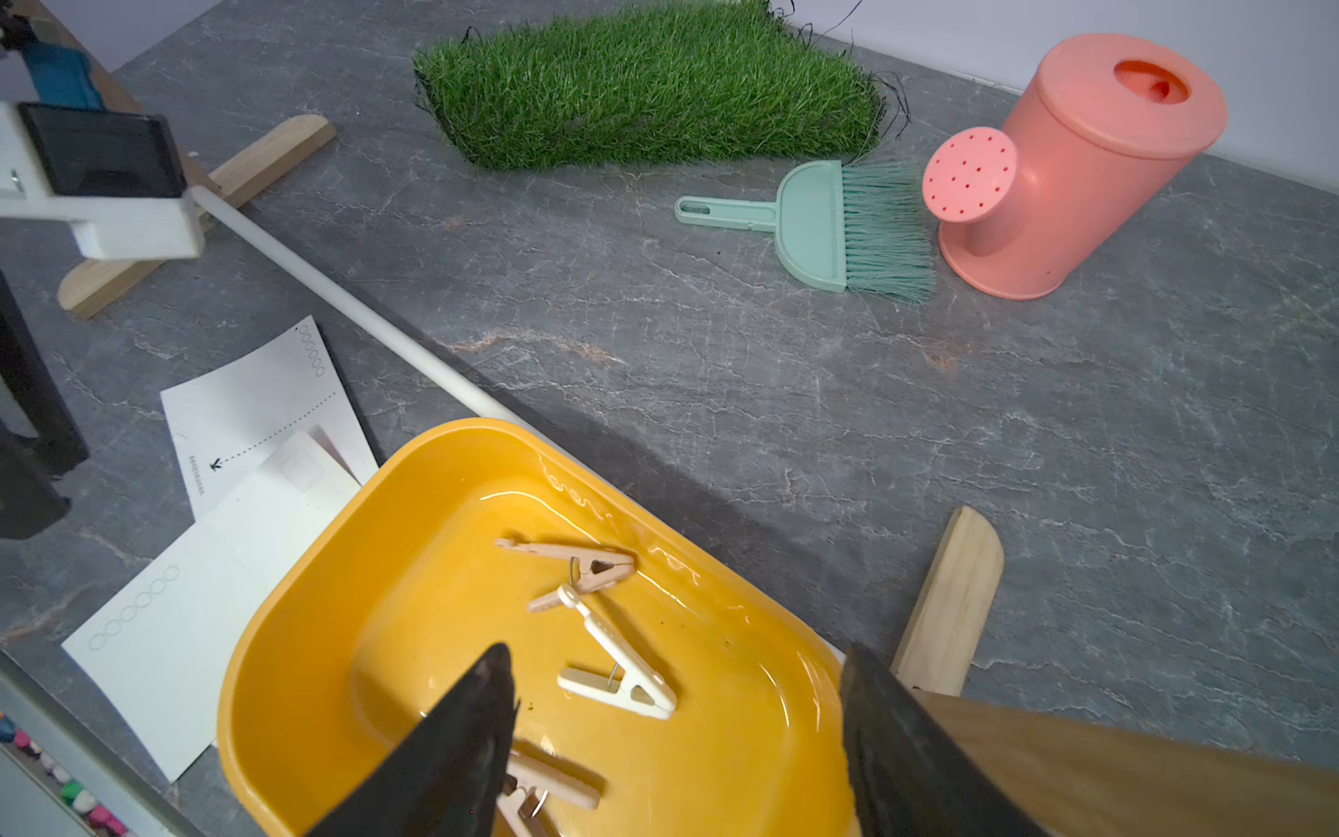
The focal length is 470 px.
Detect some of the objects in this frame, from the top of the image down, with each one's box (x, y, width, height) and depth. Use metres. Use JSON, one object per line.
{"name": "artificial grass mat", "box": [414, 0, 472, 169], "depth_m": 0.372}
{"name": "pink watering can", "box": [923, 34, 304, 266], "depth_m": 0.243}
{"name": "green hand brush", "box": [675, 160, 260, 144], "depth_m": 0.360}
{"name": "white paper card", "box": [161, 316, 216, 204], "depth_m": 0.304}
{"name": "yellow plastic basin", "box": [218, 419, 636, 418], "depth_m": 0.260}
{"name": "white paper card", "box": [63, 433, 296, 348], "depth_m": 0.253}
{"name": "clothespin", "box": [495, 538, 140, 75], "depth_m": 0.262}
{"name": "clothespin", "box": [557, 583, 119, 137], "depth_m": 0.239}
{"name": "clothespin", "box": [497, 750, 102, 87], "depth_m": 0.217}

